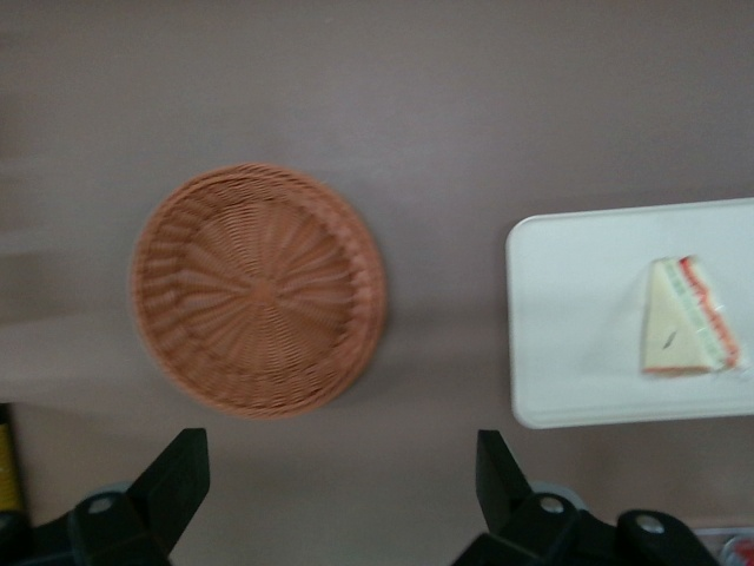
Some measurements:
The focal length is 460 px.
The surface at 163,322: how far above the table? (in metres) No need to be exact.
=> It's 0.03 metres up.
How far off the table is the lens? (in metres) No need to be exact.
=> It's 0.56 metres up.
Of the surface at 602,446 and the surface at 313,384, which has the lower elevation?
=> The surface at 602,446 is lower.
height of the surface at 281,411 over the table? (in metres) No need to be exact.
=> It's 0.05 metres up.
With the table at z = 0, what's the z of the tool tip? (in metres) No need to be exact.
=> The drop is 0.41 metres.
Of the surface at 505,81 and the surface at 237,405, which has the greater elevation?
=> The surface at 237,405 is higher.
